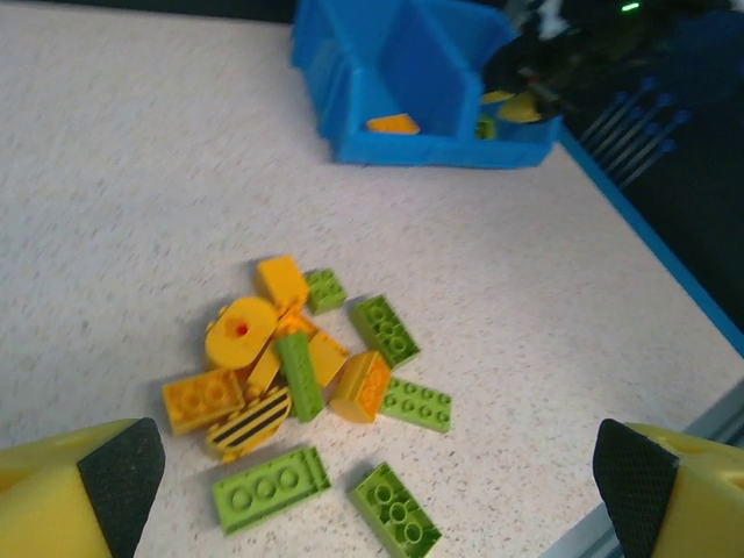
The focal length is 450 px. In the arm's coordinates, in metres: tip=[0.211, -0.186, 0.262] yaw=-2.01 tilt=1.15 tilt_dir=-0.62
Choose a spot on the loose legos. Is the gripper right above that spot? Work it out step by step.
Loose legos: pixel (305, 372)
Where the gripper would land: (228, 554)
Gap right in the image: about 0.031 m
Gap up in the image: about 0.120 m
Image right, in the arm's axes = (cos(yaw), sin(yaw)) = (cos(-2.01), sin(-2.01)) = (-0.425, -0.905)
Image up, in the arm's axes = (-sin(yaw), cos(yaw)) = (0.905, -0.425)
Move = gap right * image right + gap up * image up = 0.031 * (-0.425, -0.905) + 0.120 * (0.905, -0.425) = (0.095, -0.079) m
New position = tip + move = (0.211, -0.186) + (0.095, -0.079) = (0.306, -0.265) m
Distance to move = sqrt(0.095^2 + (-0.079)^2) = 0.124 m
Lined up (within 0.02 m)? 0.124 >= 0.02, so no
